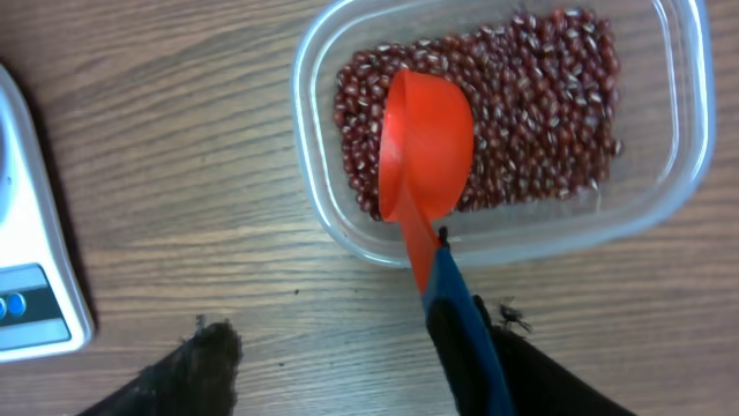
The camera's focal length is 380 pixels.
Query: Check whether the distance from the camera to the surface at x=280, y=97 exceeds 36 centimetres.
Result: no
Query: Guess how far the surface at x=691, y=295 is from the lens. [centimetres] Spell it out.
Result: twenty-two centimetres
Query: Based on this photo, what's the distance between the surface at x=685, y=81 and the surface at x=280, y=97? [centimetres] Spell it out.
Result: twenty-three centimetres
Query: For the log: distance between the surface at x=544, y=41 and the surface at x=125, y=290? [centimetres] Spell it out.
Result: twenty-nine centimetres
Query: I need to know if the surface at x=544, y=41 is closer than 8 centimetres to the camera.
Result: no
Query: Is the surface at x=620, y=276 nearer than 52 centimetres to the camera or not?
Result: yes
Query: Which is more close to camera, the surface at x=685, y=81 or the surface at x=125, y=290?
Result: the surface at x=685, y=81
